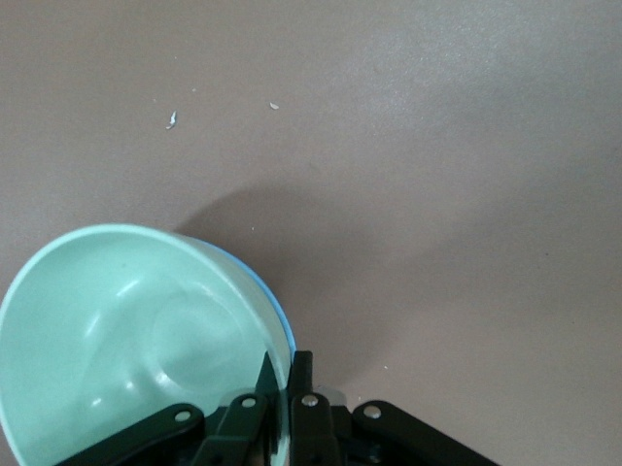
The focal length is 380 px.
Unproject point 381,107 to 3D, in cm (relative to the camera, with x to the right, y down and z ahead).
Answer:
(3.7, -6.9, 20.4)

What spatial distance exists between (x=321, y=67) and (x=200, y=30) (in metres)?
0.068

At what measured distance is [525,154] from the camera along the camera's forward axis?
205 millimetres

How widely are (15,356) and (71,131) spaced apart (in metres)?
0.122

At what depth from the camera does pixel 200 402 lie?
0.660 feet

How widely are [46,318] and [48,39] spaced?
0.151 metres

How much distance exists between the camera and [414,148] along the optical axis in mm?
206

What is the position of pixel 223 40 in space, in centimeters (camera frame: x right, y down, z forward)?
(-4.9, -10.5, 20.1)

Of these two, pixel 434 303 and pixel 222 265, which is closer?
pixel 222 265

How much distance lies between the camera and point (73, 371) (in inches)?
7.03

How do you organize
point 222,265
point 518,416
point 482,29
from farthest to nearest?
point 518,416 → point 482,29 → point 222,265

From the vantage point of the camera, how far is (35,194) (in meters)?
0.214

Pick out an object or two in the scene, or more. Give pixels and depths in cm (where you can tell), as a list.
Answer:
- blue bowl [274,296]
- green bowl [116,320]: 19.0 cm

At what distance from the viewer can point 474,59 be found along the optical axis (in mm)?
199

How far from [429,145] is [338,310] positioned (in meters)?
0.106

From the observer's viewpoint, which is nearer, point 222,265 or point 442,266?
point 222,265

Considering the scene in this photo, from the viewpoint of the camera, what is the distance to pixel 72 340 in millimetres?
177

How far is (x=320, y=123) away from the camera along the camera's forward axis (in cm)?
20.6
